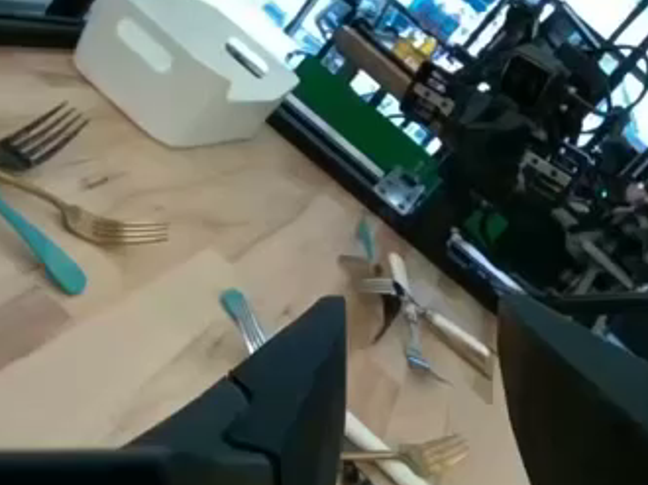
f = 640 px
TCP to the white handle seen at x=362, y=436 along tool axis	0.219 meters
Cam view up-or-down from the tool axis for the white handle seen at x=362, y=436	down
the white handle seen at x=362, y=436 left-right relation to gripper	left
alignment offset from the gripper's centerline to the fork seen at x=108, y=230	left: 0.169 meters; down: 0.087 meters
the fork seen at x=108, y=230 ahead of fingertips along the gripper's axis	0.267 meters
